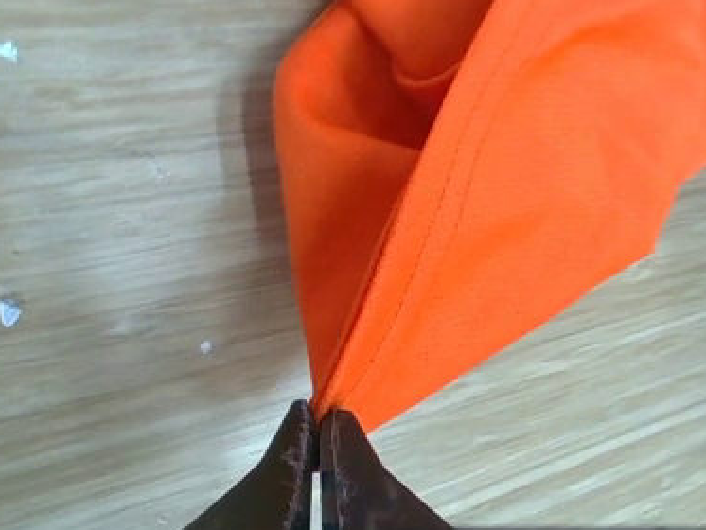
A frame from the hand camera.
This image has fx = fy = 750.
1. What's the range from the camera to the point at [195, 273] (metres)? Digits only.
0.176
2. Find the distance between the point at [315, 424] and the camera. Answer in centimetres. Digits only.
13.4
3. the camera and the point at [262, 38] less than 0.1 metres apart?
no
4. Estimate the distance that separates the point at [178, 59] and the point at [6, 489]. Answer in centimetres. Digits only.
10.3
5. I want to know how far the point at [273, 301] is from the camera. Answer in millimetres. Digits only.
186
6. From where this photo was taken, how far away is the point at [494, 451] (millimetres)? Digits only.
224
